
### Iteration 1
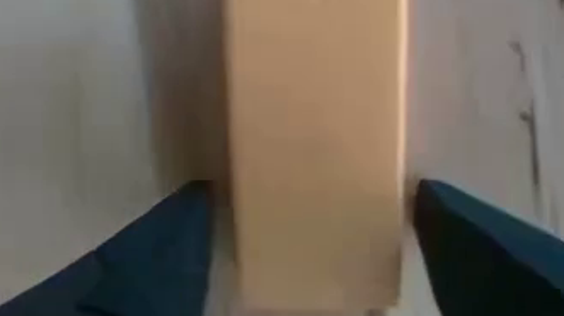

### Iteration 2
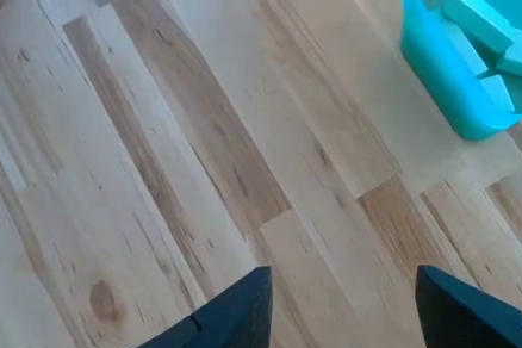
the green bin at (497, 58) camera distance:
30 centimetres.
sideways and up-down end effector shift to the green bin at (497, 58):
Right by 14 centimetres, up by 7 centimetres.
